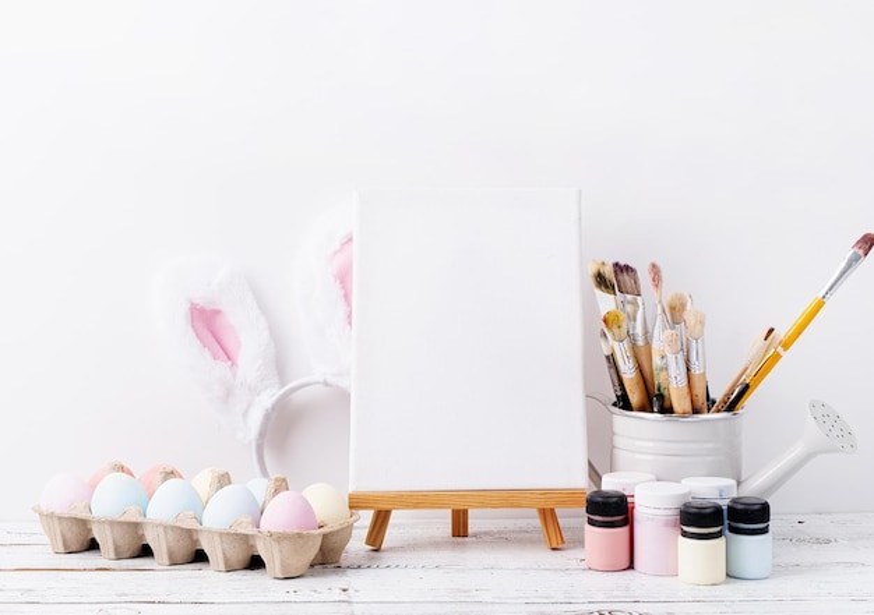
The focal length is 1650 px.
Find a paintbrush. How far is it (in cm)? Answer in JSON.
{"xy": [658, 339], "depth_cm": 134.6}
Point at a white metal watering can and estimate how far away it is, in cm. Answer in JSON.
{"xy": [715, 446], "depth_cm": 133.9}
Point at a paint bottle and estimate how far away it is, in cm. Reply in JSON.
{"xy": [658, 526], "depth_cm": 125.6}
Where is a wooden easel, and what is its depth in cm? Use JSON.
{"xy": [464, 506], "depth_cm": 133.1}
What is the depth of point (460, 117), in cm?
146.5
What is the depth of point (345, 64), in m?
1.465
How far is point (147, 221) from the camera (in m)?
1.465
